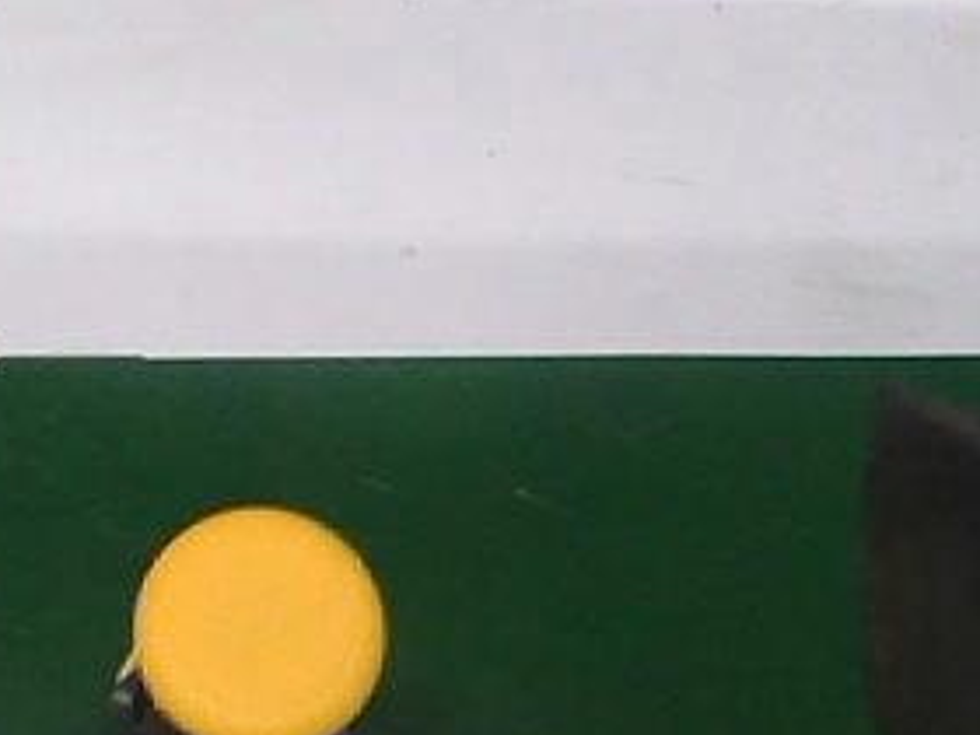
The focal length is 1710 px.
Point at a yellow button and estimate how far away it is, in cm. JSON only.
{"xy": [260, 624], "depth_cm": 27.3}
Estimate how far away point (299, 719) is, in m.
0.265
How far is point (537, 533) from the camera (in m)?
0.353
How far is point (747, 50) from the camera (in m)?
0.520
